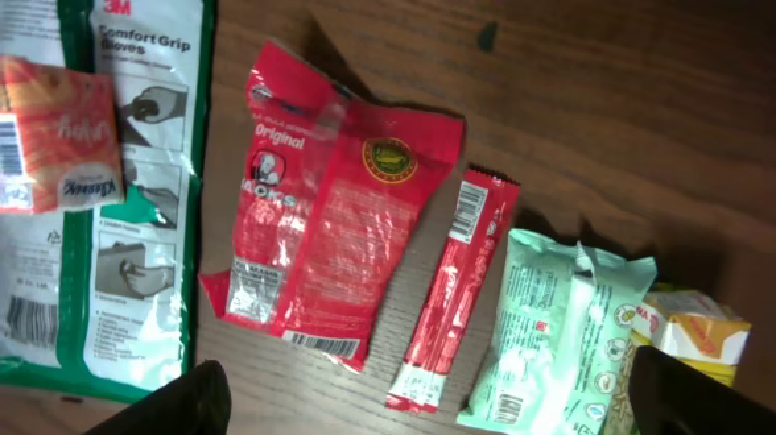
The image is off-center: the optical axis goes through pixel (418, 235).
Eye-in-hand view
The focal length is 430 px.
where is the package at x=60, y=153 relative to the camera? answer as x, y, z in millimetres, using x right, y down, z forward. (-180, -41, 213)
